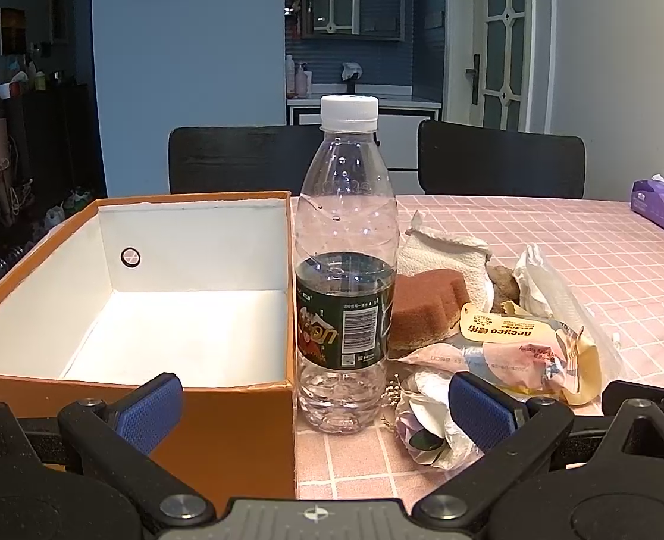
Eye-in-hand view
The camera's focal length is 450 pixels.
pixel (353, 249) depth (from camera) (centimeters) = 22.9
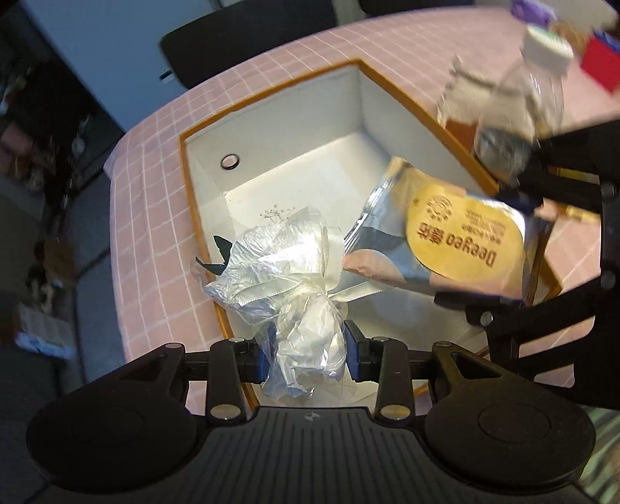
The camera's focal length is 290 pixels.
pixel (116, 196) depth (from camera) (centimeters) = 38.5
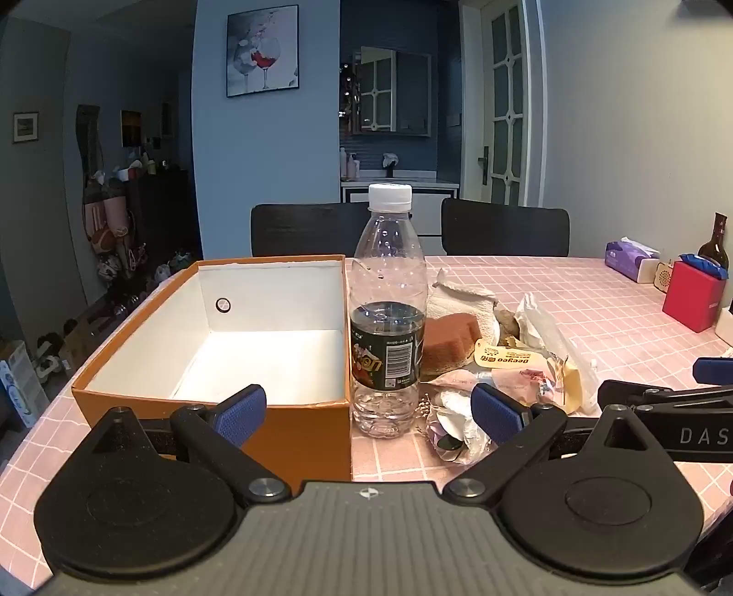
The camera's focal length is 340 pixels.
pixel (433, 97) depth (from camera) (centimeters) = 198.6
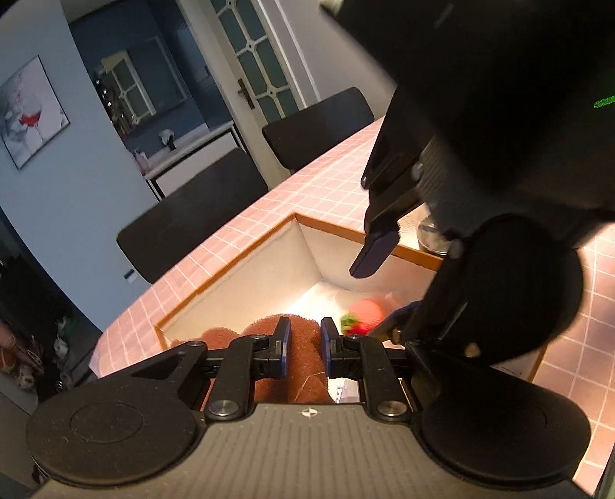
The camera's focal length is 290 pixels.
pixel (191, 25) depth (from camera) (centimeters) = 120.1
